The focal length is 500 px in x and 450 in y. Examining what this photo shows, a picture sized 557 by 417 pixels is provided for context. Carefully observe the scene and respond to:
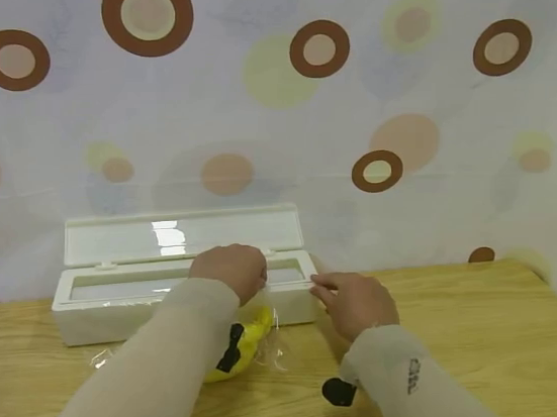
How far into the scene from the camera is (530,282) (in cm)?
77.6

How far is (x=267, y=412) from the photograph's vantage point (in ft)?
1.815

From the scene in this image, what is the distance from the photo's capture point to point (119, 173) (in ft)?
2.171

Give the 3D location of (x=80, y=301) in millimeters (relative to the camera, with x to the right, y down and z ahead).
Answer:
(-246, 128, 601)

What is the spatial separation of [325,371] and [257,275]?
0.541 ft

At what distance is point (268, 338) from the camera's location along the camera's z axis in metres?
0.608

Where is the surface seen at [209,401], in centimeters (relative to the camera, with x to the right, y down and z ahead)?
(-7.9, 24.7, 56.4)

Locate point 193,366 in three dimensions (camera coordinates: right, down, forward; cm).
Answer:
(-7.1, 14.6, 40.9)

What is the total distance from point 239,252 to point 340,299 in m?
0.131

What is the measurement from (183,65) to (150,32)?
0.056 m

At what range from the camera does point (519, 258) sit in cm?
80.3

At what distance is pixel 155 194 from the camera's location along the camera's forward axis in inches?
27.24

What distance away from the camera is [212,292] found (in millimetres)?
472

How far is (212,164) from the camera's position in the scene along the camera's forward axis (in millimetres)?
686

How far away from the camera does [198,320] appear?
0.435m

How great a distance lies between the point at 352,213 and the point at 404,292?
14.8 cm

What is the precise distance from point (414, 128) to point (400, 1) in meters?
0.181
